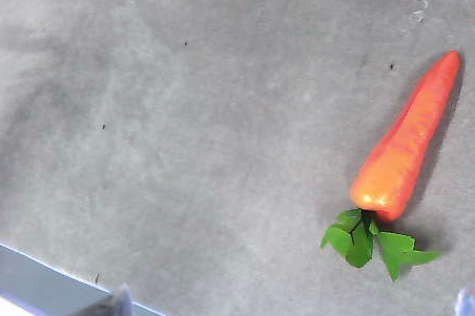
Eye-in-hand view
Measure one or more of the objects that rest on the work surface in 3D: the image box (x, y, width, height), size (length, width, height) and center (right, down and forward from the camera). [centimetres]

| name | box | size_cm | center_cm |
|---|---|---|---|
| orange toy carrot | [322, 50, 138, 230] | [17.0, 7.0, 4.3] | [11.9, -0.1, 33.9] |

